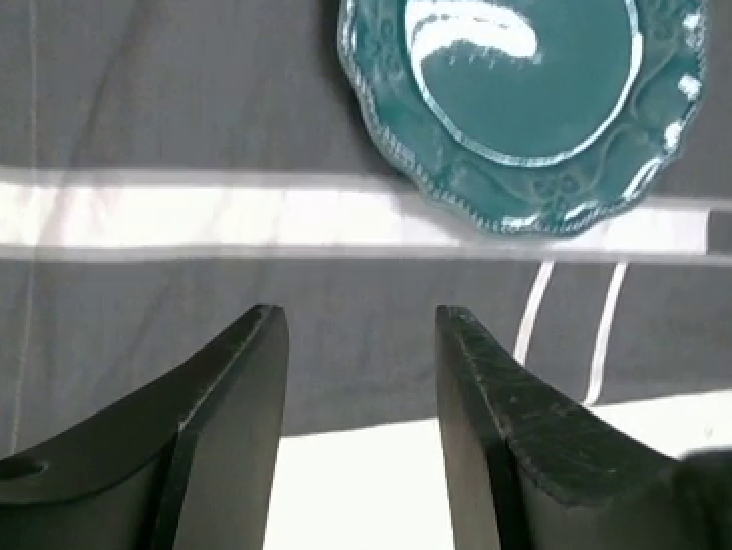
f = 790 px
From the viewpoint of this photo, the plate at <522, 45> is 385 millimetres away.
Looking through the camera, point <560, 115> is about 395 millimetres away.
Seen from the camera, point <319, 418> lies at a depth of 373 millimetres.
The vector from point <23, 11> to the plate at <522, 45> has a length of 228 millimetres.
